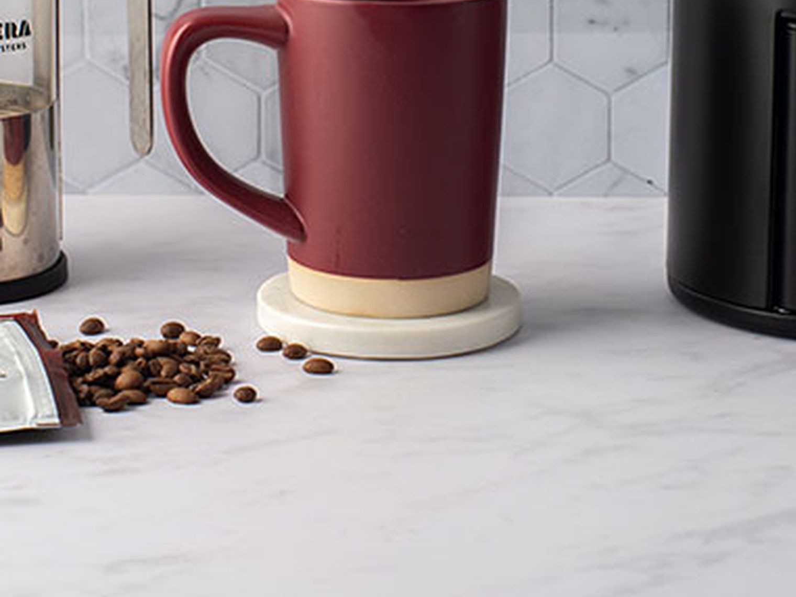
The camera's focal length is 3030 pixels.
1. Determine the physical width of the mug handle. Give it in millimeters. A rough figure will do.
49 mm
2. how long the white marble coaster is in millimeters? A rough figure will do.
88 mm
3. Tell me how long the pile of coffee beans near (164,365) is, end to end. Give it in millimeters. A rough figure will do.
88 mm
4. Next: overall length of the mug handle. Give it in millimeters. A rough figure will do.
74 mm
